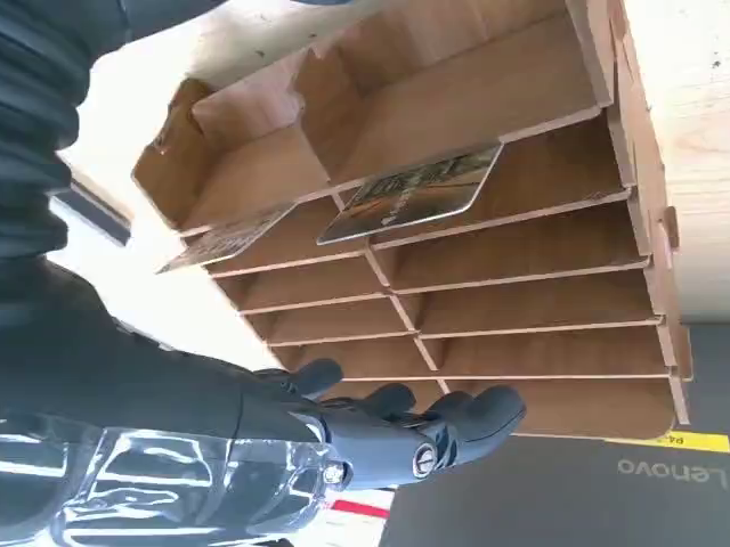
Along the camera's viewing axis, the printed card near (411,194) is 14.7 cm out.
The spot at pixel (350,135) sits 19.1 cm from the camera.
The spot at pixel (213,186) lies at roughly 24.4 cm from the camera.
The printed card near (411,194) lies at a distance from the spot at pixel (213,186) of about 13.1 cm.
